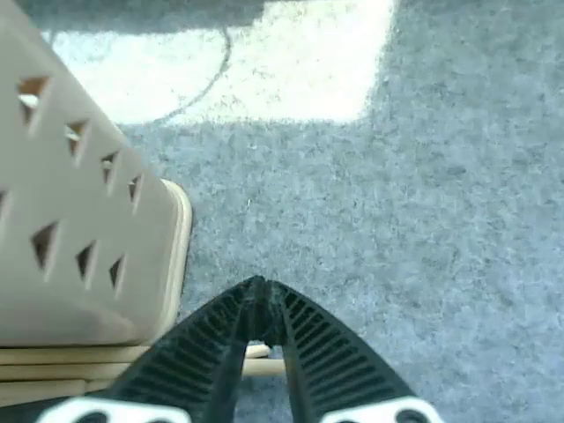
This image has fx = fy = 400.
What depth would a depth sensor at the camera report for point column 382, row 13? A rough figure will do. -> 21 centimetres.
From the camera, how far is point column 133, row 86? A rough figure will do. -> 20 centimetres.
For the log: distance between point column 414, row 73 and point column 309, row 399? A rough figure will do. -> 16 centimetres.
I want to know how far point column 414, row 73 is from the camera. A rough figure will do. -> 19 centimetres.
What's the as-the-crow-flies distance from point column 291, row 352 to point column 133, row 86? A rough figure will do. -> 16 centimetres.
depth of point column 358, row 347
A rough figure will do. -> 9 centimetres.
